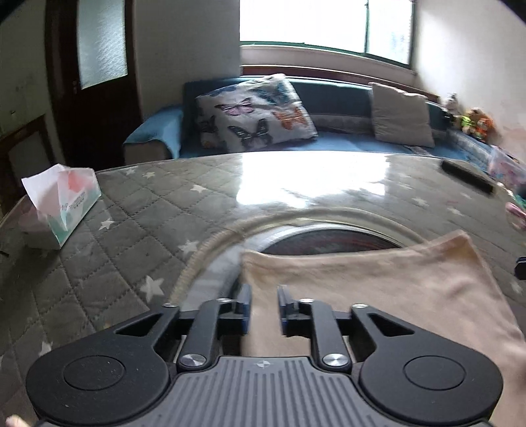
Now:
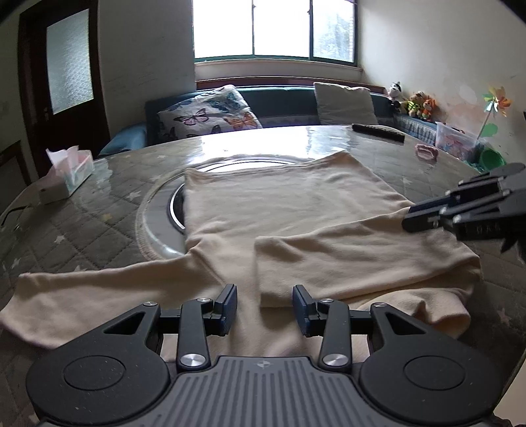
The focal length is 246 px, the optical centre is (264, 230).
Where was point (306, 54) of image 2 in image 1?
[361, 50]
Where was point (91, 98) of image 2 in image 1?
[124, 73]
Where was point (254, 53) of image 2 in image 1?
[305, 42]
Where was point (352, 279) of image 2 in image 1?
out of view
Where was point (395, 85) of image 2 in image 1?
[451, 97]
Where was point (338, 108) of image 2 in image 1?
[394, 114]
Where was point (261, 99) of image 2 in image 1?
[313, 94]
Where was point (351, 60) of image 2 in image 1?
[405, 61]
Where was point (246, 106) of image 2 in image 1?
[296, 100]
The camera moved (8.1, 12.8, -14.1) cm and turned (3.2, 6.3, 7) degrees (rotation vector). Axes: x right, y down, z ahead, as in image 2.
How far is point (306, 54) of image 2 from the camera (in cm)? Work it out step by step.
In image 1: (361, 50)
Lens distortion: too large to triangulate
Estimated depth ≈ 231.9 cm
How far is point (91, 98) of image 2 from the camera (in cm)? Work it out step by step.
In image 1: (124, 73)
Lens distortion: too large to triangulate
Estimated depth ≈ 156.7 cm
